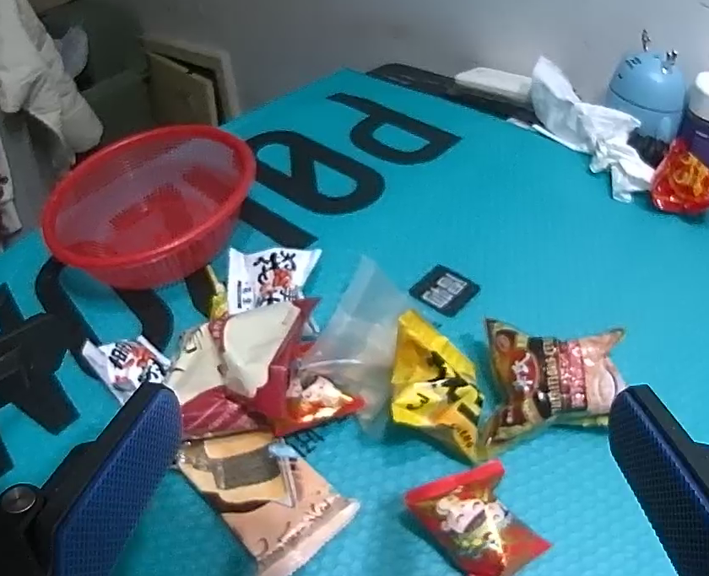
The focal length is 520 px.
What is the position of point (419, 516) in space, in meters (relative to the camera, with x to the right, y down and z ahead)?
(0.028, 0.107, 0.225)

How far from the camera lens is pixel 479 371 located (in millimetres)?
311

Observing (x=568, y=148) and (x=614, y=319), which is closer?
(x=614, y=319)

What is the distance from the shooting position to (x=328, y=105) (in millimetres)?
559

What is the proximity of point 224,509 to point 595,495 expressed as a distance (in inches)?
7.55

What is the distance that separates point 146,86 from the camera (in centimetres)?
112.9

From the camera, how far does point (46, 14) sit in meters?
1.218

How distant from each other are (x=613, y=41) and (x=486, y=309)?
0.350 meters

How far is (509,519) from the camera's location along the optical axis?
0.217m

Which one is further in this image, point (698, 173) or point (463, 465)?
point (698, 173)

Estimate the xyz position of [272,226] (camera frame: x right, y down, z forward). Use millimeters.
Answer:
(-68, -50, 420)

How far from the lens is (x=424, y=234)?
40.0 centimetres

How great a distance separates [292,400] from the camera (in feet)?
0.898

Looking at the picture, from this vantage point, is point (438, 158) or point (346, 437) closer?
point (346, 437)

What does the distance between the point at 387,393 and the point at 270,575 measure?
0.388ft

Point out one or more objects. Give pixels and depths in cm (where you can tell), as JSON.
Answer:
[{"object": "crumpled yellow packet", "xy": [436, 386], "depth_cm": 24.5}, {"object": "clear plastic bag", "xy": [359, 326]}, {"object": "brown-and-red packet", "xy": [546, 372], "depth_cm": 25.5}, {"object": "small red pillow-shaped packet", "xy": [479, 515], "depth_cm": 21.3}]

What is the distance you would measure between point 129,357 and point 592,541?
28.2 centimetres

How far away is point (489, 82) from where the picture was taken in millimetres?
541
